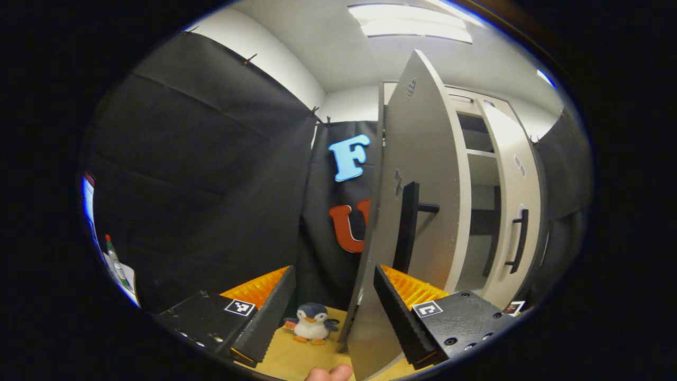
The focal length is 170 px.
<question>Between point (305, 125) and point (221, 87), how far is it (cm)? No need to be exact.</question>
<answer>It's about 73 centimeters.</answer>
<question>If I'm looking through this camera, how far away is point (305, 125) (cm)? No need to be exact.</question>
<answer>Its depth is about 110 centimeters.</answer>
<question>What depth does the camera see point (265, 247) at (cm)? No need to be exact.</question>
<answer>Its depth is about 79 centimeters.</answer>
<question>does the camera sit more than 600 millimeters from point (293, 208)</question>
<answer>yes</answer>
